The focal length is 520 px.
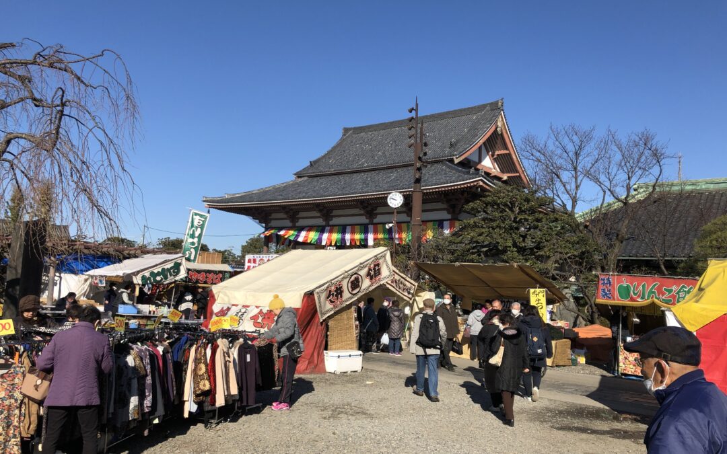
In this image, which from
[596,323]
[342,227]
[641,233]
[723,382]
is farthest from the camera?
[342,227]

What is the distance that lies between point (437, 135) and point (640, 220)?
11.2 metres

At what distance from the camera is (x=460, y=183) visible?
18578mm

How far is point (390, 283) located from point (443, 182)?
734cm

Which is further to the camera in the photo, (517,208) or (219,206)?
(219,206)

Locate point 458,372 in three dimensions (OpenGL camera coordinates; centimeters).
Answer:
(194, -299, -1070)

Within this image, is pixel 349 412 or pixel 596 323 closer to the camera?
pixel 349 412

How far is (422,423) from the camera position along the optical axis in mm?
6695

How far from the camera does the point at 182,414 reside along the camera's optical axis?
5.93m

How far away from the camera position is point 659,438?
2057mm

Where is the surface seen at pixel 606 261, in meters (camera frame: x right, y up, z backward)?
(7.97, -1.15, -17.14)

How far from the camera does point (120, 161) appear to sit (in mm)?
5578

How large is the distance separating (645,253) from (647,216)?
8.45 feet

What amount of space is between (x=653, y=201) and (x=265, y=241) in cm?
1697

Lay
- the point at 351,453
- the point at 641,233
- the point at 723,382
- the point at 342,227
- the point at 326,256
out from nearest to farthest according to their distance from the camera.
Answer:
the point at 351,453 < the point at 723,382 < the point at 326,256 < the point at 641,233 < the point at 342,227

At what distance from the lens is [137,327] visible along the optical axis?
275 inches

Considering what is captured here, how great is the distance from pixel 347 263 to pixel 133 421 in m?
6.69

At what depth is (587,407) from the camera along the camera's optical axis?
26.3 feet

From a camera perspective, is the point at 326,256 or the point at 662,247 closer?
the point at 326,256

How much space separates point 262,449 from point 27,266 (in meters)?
4.07

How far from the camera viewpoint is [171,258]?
16.4 meters

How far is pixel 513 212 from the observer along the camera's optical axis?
1602 cm

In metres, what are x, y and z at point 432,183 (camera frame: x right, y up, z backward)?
(2.60, 1.62, -19.64)
